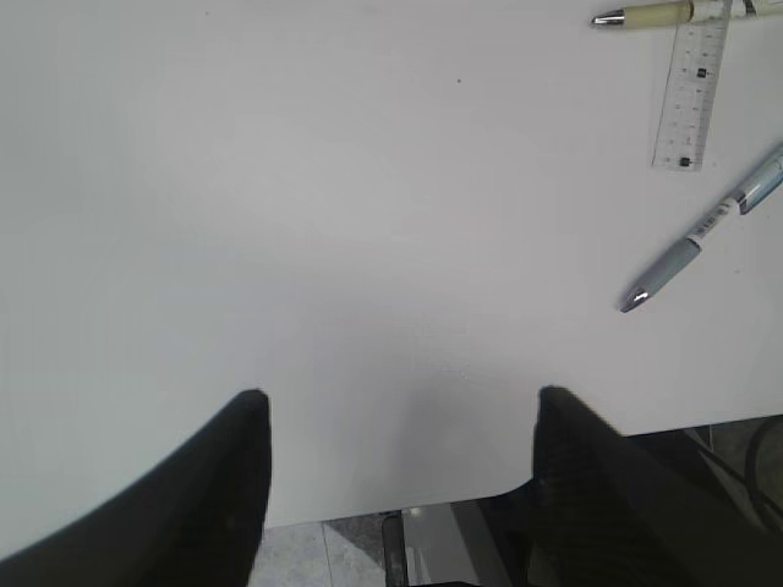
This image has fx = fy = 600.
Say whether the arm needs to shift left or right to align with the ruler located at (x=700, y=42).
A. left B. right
B
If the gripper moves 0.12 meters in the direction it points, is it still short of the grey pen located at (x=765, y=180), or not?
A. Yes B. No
A
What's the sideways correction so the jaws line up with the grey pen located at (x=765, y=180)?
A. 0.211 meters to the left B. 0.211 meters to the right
B
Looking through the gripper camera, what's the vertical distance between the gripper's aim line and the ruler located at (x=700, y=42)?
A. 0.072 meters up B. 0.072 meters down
A
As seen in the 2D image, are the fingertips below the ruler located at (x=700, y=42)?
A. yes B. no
A
